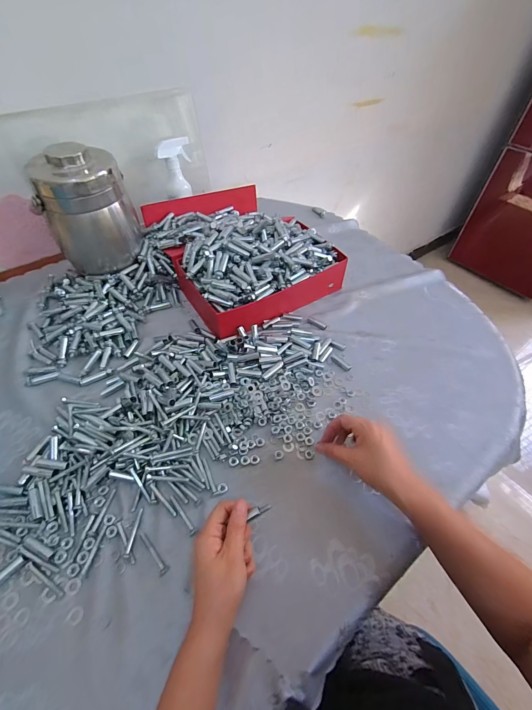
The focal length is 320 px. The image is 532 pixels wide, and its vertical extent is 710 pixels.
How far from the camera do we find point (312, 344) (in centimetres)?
56.8

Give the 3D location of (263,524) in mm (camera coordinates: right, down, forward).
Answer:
(-3, 217, 404)

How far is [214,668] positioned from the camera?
0.279 m

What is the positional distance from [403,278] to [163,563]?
694 millimetres

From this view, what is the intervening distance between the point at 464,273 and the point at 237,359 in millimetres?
2082

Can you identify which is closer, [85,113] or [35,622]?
[35,622]

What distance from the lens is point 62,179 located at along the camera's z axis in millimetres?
533

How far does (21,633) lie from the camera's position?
0.333m

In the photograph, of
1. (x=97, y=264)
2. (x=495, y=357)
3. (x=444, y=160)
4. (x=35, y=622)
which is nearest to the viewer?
(x=35, y=622)

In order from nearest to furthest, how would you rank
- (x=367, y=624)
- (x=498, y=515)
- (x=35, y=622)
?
(x=35, y=622), (x=367, y=624), (x=498, y=515)

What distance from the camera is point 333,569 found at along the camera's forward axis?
374 millimetres

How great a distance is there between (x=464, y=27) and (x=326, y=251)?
132.3 centimetres

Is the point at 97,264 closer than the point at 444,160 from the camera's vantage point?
Yes

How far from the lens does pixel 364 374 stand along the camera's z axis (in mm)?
551

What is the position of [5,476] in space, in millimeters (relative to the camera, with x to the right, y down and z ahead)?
(-357, 166, 433)

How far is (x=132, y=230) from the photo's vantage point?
2.138 feet

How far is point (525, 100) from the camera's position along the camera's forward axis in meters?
1.412

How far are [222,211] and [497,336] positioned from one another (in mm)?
670

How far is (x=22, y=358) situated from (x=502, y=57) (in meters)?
2.013

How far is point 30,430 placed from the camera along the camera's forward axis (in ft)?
1.549

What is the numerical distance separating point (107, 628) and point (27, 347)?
45.9 centimetres

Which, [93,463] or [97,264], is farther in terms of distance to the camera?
[97,264]

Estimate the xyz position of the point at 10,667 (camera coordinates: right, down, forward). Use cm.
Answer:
(-25.6, 31.3, 31.7)
